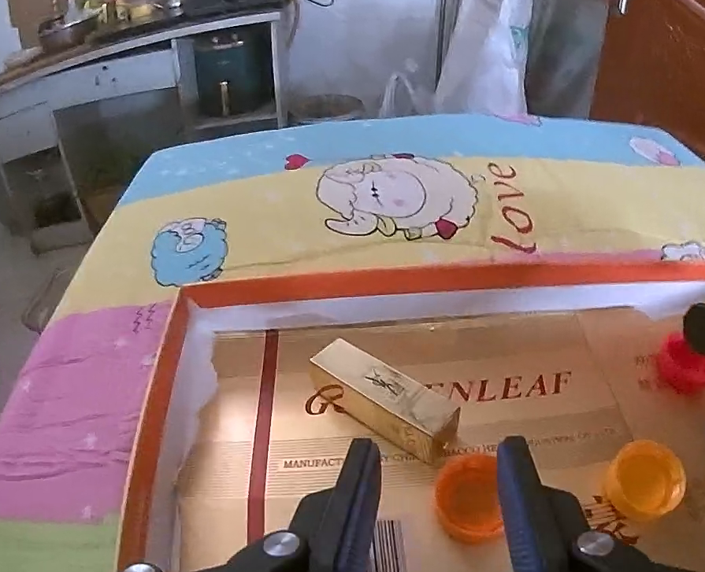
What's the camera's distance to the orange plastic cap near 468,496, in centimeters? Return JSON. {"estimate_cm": 14.6}
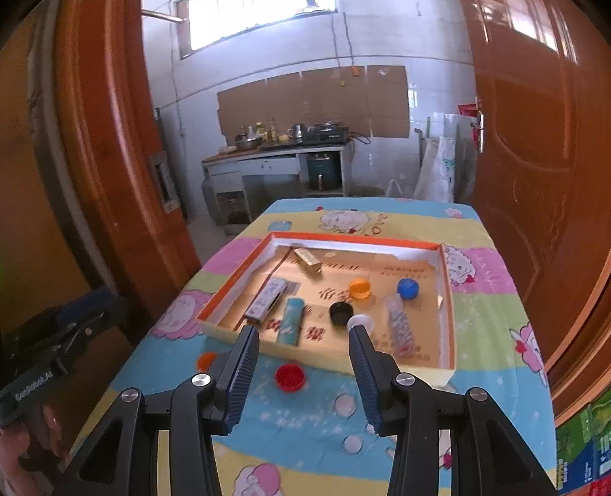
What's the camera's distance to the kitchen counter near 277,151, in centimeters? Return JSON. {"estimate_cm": 172.7}
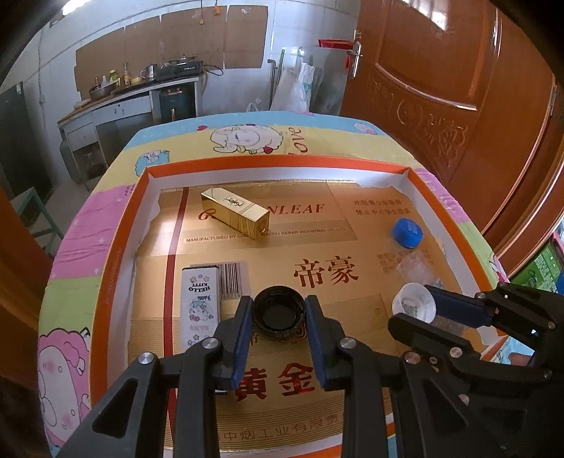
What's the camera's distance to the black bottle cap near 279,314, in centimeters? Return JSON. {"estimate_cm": 12.3}
